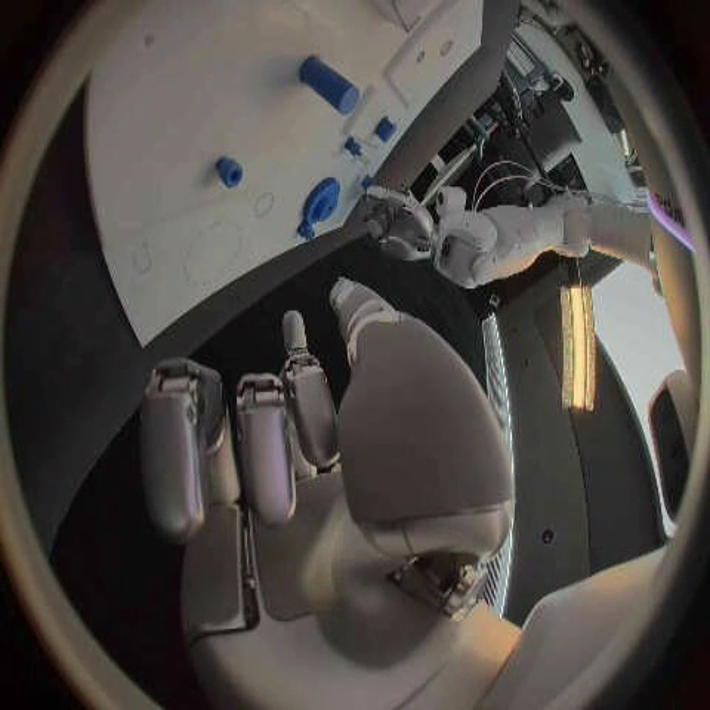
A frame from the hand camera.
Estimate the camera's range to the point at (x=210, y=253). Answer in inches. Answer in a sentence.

The point at (x=210, y=253) appears at a camera distance of 5.9 inches.

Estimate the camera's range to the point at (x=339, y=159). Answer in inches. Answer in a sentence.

The point at (x=339, y=159) appears at a camera distance of 7.9 inches.

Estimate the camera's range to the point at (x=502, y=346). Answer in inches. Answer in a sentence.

The point at (x=502, y=346) appears at a camera distance of 69.6 inches.

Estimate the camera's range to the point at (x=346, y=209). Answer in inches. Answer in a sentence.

The point at (x=346, y=209) appears at a camera distance of 13.9 inches.

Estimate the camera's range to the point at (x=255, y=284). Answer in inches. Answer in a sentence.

The point at (x=255, y=284) appears at a camera distance of 11.4 inches.

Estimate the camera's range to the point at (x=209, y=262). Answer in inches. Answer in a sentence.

The point at (x=209, y=262) appears at a camera distance of 6.1 inches.

